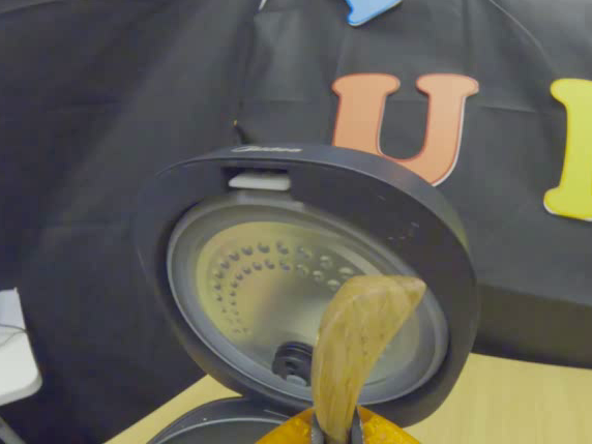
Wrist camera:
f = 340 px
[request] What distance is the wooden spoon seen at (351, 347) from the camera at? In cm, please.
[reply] 10.5
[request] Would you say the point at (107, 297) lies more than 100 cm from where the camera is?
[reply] No
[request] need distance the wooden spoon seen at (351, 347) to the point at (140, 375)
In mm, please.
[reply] 950
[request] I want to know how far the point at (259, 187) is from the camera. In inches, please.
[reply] 5.7
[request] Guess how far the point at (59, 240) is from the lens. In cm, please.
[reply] 67.6
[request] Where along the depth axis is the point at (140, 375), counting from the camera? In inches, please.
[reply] 31.9
